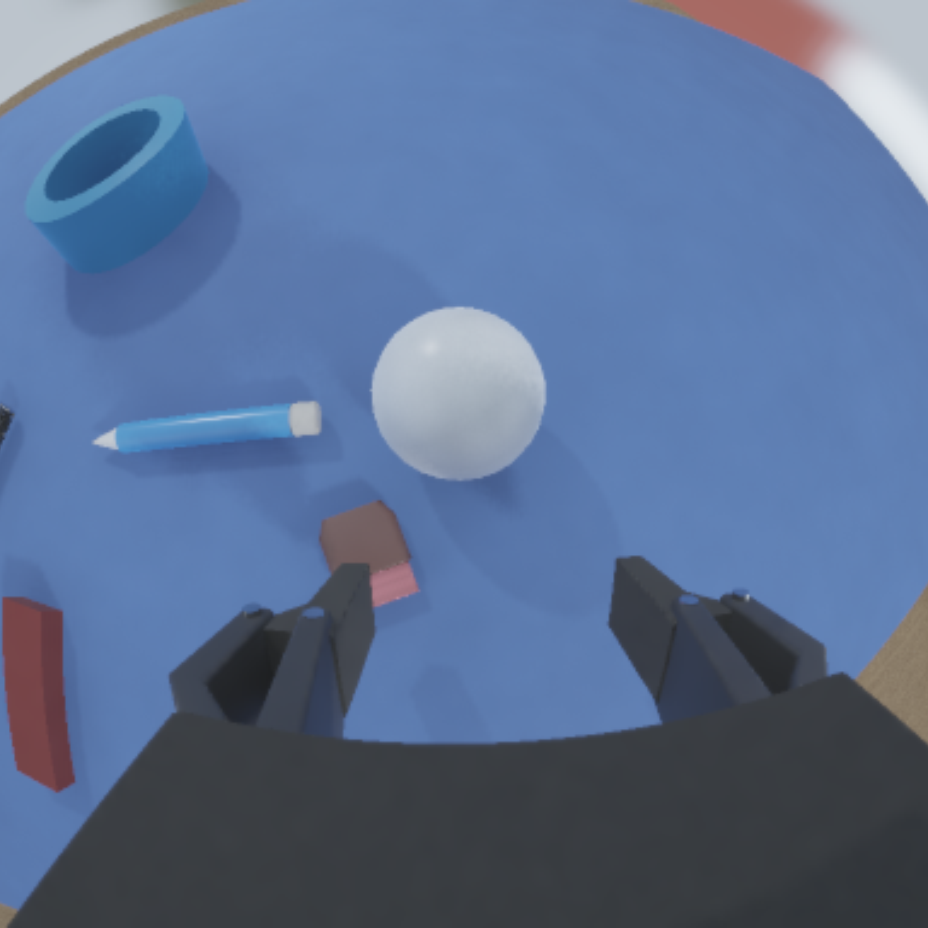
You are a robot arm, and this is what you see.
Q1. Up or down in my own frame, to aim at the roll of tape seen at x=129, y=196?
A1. Up.

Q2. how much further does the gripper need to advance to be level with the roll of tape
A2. 4.1 cm.

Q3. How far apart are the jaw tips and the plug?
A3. 4.8 cm.

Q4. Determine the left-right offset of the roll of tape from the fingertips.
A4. Left: 16.6 cm.

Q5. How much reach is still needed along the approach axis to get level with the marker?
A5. 3.0 cm.

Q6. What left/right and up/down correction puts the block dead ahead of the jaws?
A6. Left: 18.9 cm / down: 5.4 cm.

